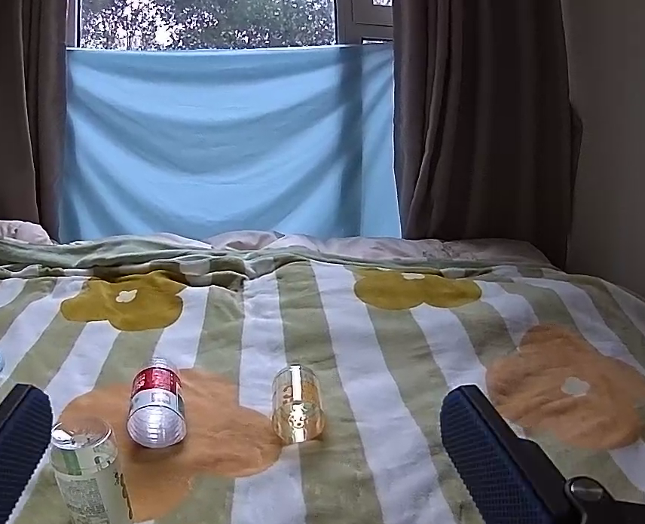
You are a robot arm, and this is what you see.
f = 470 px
[request] Who's farther from the camera here, the spot at pixel (276,416) or the spot at pixel (264,55)?
1. the spot at pixel (264,55) 2. the spot at pixel (276,416)
[reply] 1
[request] Check whether the distance from the camera to the spot at pixel (293,45) exceeds 90 cm.
1. No 2. Yes
[reply] 2
[request] Need depth of the spot at pixel (524,381) from the camera.
1. 183.0 cm 2. 105.7 cm 3. 61.1 cm 4. 35.3 cm
[reply] 3
